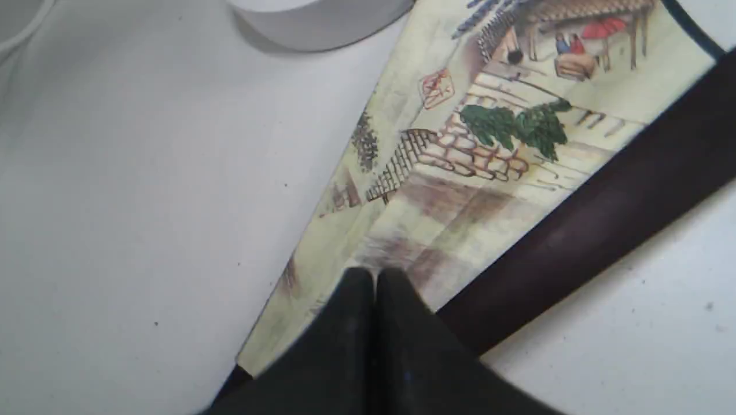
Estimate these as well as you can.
### what is distance of the surface at (120, 19) to the camera
A) 21.6 centimeters
B) 33.8 centimeters
B)

### Is the surface at (514, 294) further back in the scene than the surface at (181, 146)?
A) Yes
B) No
B)

### What distance separates the surface at (462, 286) from the camera?
A) 17.2 centimeters
B) 8.2 centimeters
C) 3.9 centimeters
A)

### Can you measure the surface at (181, 146) to the surface at (300, 62)?
A) 7.7 centimeters
B) 4.8 centimeters
C) 3.0 centimeters
D) 1.8 centimeters
A)

### Which of the surface at (242, 131) or the surface at (11, 195) is the shorter distance from the camera?
A) the surface at (11, 195)
B) the surface at (242, 131)
B)

### Estimate the distance between the camera and the surface at (300, 62).
A) 49.7 centimeters
B) 24.7 centimeters
C) 12.3 centimeters
D) 6.1 centimeters
B)

### Any idea how far the surface at (462, 286) is from the surface at (11, 195)?
A) 57.6 centimeters
B) 30.2 centimeters
B)

### How far does the surface at (514, 294) sit from the surface at (242, 131)?
A) 22.3 centimeters
B) 33.1 centimeters
C) 15.0 centimeters
C)

